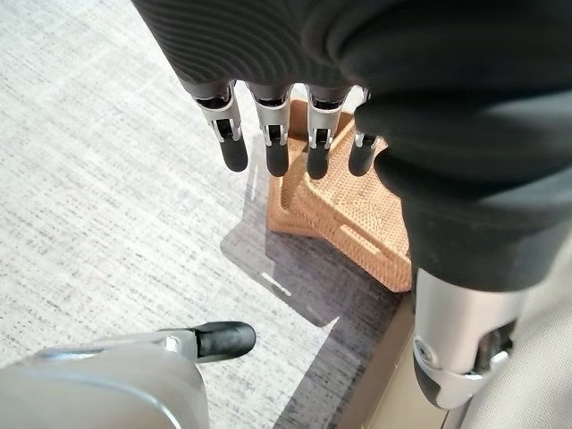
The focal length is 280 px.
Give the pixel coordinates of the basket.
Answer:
(344, 205)

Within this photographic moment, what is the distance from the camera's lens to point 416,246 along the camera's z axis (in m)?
0.071

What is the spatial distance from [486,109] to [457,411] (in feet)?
1.371

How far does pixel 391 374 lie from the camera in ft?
1.239

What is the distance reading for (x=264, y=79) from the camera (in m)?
0.083

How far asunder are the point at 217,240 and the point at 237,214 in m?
0.072

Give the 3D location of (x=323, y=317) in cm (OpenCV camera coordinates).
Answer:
(6.7, 18.0, 58.8)

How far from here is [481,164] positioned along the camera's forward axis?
51mm

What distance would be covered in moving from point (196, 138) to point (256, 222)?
23.3cm

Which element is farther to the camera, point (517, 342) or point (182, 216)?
point (182, 216)

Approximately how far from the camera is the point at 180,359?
0.297 m

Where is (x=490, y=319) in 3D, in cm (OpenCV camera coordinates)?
(4.8, 2.1, 6.9)

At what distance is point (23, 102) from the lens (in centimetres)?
55.8

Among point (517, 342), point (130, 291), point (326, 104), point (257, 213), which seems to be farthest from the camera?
point (257, 213)

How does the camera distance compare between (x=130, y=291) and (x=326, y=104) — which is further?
(x=130, y=291)

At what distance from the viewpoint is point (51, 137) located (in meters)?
0.554

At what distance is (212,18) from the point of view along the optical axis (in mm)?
64

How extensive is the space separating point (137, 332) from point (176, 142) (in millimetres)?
392
